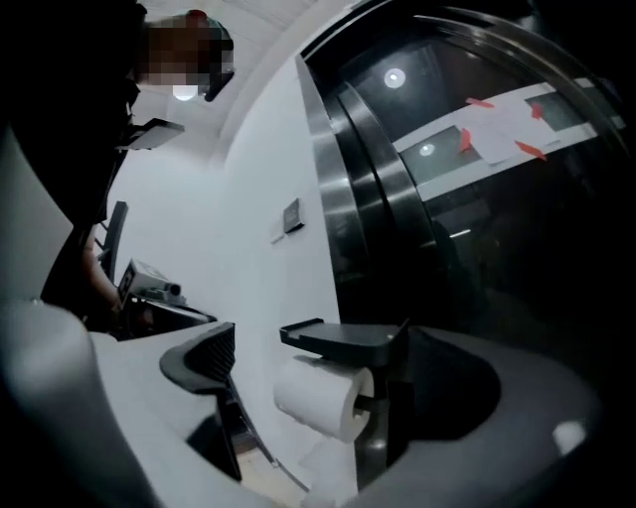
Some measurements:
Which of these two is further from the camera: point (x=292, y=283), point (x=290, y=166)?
point (x=290, y=166)
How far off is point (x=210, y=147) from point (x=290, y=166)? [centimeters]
349.3
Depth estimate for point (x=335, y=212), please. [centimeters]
28.0
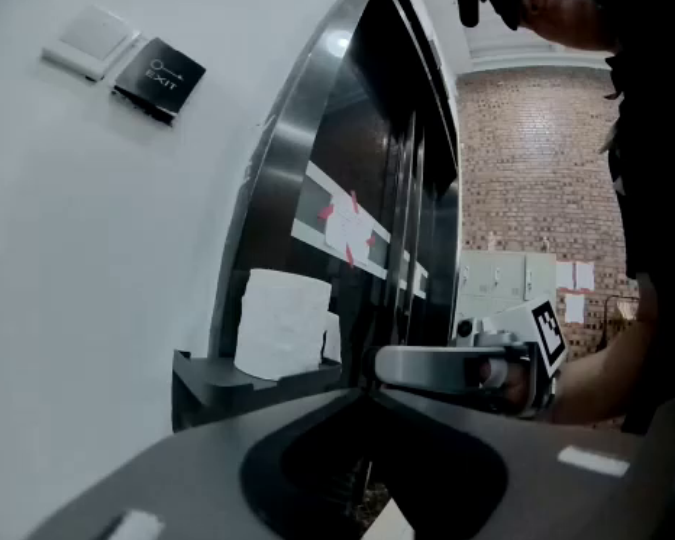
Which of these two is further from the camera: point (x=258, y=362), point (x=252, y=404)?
point (x=258, y=362)
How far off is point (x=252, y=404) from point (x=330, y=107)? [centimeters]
54.7
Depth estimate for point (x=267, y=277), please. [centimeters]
20.1
